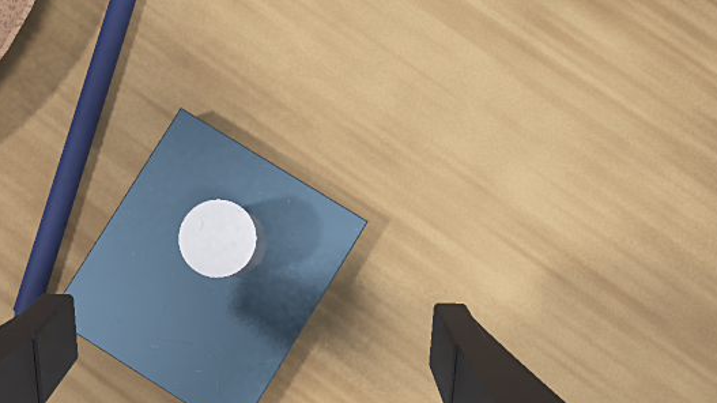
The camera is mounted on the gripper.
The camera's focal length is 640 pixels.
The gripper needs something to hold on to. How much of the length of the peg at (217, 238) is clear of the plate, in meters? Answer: 0.030
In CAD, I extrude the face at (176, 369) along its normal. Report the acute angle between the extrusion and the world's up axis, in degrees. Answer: 0
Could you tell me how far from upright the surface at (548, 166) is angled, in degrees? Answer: 90
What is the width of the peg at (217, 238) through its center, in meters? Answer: 0.021
